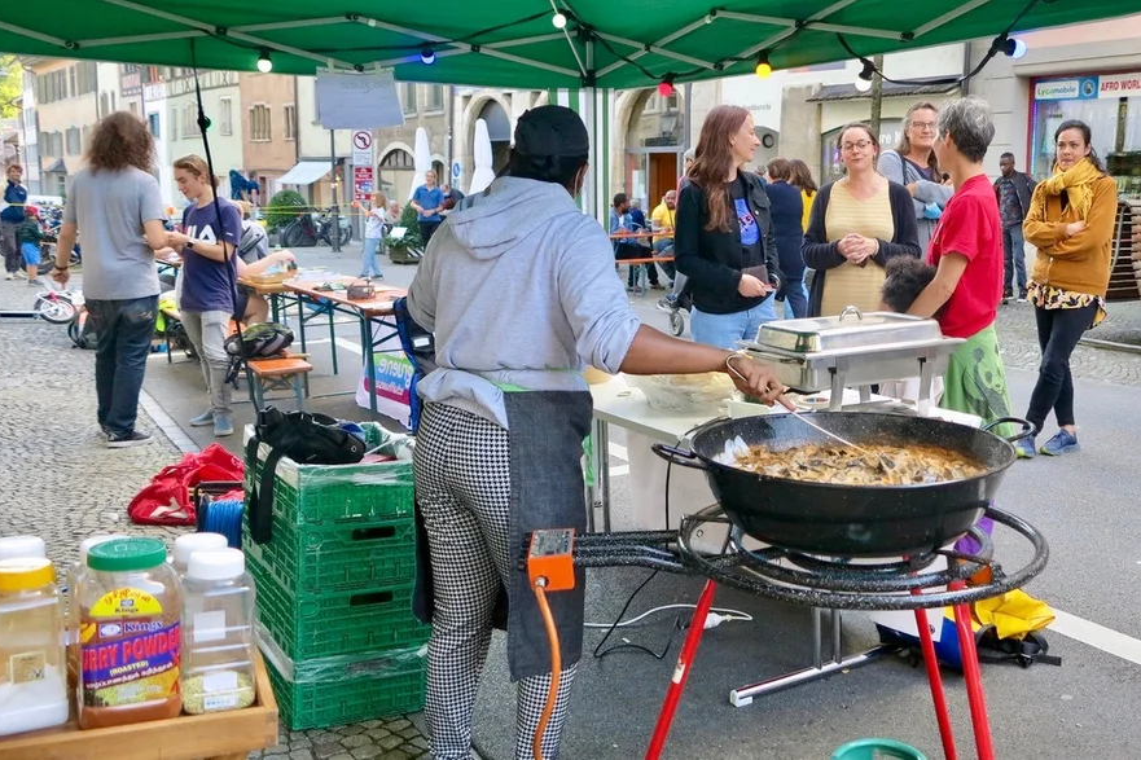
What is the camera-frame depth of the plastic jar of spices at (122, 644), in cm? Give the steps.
Edge pixels: (129, 537), (129, 723)
Actual size across the view: about 33.3 cm
Apparent size = 723 - 537 = 186 px
Focal length: about 1120 px
Depth = focal length * actual size / apparent size = 1120 * 33.3 / 186 = 200.5 cm
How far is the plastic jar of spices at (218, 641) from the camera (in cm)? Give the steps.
Edge pixels: (218, 548), (220, 711)
Actual size across the view: about 31.3 cm
Apparent size = sqrt((220 - 218)^2 + (711 - 548)^2) = 163 px
Depth = focal length * actual size / apparent size = 1120 * 31.3 / 163 = 215.1 cm
